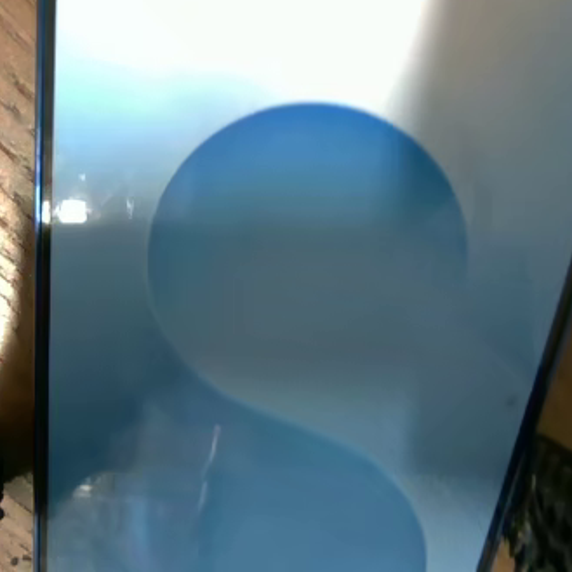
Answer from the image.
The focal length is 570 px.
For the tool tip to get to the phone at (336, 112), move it 1 cm right, 6 cm up and 1 cm forward.
